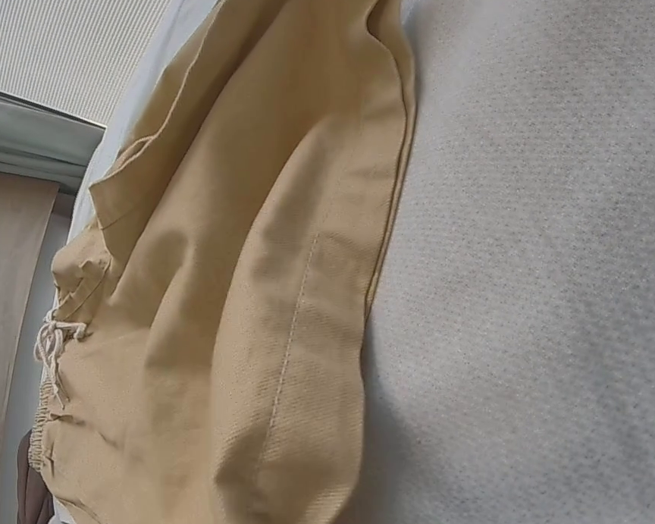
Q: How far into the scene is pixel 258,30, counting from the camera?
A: approx. 14 centimeters
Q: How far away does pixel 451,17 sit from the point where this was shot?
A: approx. 12 centimeters
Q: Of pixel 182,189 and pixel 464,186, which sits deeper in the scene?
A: pixel 182,189
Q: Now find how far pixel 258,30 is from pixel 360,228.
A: approx. 9 centimeters
